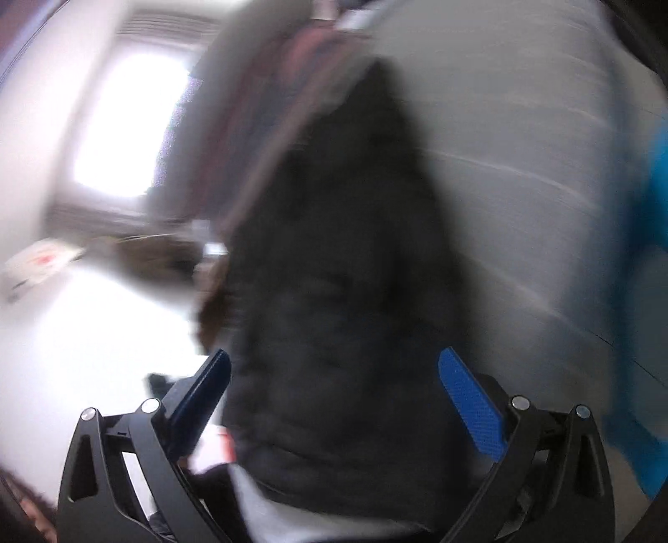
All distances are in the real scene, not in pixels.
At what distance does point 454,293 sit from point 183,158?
2.635ft

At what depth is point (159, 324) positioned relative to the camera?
173.9 centimetres

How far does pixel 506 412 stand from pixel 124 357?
6.497 ft

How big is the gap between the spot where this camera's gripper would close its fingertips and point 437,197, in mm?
202

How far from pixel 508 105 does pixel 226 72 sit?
0.675 metres

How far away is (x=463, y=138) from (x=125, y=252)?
277.6cm

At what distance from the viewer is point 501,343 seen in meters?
0.164

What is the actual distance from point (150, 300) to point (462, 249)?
245.5cm

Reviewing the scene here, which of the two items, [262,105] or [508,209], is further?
[262,105]

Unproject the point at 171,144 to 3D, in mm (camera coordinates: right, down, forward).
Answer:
(-487, -407, 577)

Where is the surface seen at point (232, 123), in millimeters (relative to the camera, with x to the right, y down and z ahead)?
(-307, -470, 624)

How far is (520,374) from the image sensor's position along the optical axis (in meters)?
0.143

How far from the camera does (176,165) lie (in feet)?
2.072

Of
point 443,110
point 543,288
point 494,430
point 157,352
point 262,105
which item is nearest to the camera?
point 494,430

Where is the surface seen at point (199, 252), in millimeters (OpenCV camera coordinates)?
(-1356, -283, 2332)

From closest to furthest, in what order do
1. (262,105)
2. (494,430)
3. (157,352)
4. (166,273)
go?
(494,430) < (262,105) < (157,352) < (166,273)

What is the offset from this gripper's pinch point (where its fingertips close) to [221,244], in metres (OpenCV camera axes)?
(-0.444, -0.178, 0.810)

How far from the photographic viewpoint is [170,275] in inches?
84.61

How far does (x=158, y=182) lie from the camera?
2.143 ft

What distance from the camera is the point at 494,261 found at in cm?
18.5

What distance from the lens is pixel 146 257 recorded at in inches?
78.77

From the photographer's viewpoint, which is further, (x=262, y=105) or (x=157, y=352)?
(x=157, y=352)

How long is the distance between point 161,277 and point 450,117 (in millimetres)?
2615

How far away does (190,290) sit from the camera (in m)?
2.304

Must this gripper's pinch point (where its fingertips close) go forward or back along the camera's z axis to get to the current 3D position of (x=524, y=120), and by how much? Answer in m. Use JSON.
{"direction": "forward", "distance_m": 0.031}

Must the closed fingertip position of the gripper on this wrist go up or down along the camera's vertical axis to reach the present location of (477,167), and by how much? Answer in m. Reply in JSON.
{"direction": "up", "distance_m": 0.150}

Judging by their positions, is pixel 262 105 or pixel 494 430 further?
pixel 262 105
